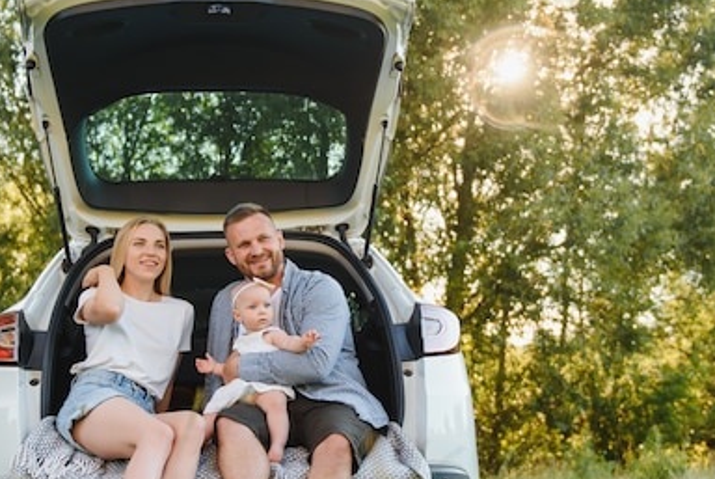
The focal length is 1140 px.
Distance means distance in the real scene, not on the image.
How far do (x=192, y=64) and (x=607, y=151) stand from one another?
10.8 meters

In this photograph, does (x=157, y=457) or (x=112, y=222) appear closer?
(x=157, y=457)

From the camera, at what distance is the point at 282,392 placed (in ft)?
12.7

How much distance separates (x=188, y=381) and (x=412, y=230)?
10.7 m

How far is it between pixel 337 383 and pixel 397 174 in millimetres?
11294

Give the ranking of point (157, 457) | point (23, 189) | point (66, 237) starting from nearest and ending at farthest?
1. point (157, 457)
2. point (66, 237)
3. point (23, 189)

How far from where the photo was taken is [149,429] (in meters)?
3.59

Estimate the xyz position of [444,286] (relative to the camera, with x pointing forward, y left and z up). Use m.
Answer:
(15.29, -1.15, -0.62)

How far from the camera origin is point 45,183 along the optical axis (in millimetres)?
14029

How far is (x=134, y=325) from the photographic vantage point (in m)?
4.05

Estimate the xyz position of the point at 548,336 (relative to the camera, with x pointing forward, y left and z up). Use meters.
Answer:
(14.92, -2.46, -1.26)

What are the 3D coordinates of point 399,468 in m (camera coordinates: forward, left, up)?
(3.65, -0.13, -0.73)

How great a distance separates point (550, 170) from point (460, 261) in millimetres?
1816

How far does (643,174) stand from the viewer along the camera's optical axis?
50.8 feet

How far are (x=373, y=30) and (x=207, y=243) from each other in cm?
108

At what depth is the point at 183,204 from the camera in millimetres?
4655

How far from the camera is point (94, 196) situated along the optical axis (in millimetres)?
4519

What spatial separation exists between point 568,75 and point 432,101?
2.37 meters

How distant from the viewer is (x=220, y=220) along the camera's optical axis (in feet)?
15.2

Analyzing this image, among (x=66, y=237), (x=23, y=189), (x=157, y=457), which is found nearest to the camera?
(x=157, y=457)

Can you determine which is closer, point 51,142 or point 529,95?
point 51,142

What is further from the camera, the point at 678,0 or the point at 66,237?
the point at 678,0

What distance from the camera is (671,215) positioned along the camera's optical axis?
14804 millimetres
